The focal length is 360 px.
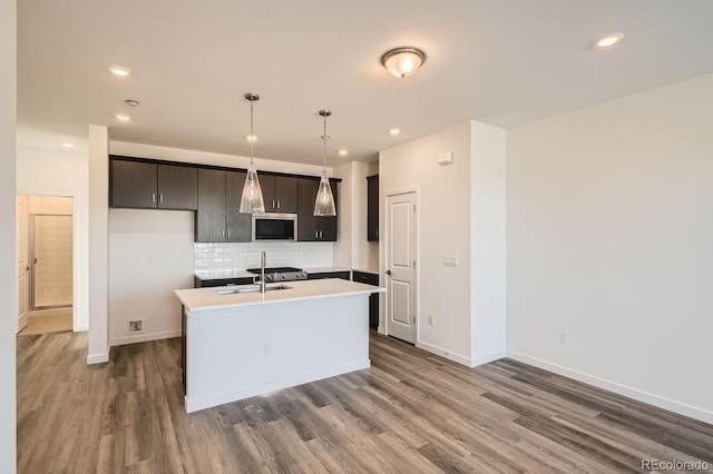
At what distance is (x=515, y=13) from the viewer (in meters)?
2.03

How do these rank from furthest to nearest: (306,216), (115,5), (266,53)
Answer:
1. (306,216)
2. (266,53)
3. (115,5)

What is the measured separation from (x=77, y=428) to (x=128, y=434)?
0.45m

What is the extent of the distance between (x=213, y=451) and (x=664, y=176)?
13.6ft

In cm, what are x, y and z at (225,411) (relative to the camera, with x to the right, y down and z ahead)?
(-110, 147, 300)

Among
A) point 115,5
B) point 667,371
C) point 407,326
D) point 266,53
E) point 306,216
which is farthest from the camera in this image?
point 306,216

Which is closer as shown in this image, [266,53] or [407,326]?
[266,53]

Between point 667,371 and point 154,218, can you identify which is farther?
point 154,218

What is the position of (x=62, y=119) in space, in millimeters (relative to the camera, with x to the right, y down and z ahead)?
(-3207, -1284, 3891)

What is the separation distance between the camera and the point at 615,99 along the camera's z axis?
329 centimetres

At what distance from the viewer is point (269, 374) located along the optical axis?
134 inches

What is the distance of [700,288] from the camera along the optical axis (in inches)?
112

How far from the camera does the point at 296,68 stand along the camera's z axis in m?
2.71

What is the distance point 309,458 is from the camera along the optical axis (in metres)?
2.36

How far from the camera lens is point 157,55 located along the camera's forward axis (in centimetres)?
251

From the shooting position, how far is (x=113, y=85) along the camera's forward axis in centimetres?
301

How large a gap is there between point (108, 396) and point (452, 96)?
417cm

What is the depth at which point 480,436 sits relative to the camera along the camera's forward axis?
8.55ft

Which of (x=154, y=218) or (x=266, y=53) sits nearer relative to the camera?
(x=266, y=53)

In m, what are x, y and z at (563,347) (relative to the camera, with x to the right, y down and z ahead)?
(2.17, 1.16, 3.73)

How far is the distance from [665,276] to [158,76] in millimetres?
4503

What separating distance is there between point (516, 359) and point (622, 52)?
3.21m

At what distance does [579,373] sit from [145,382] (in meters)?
4.37
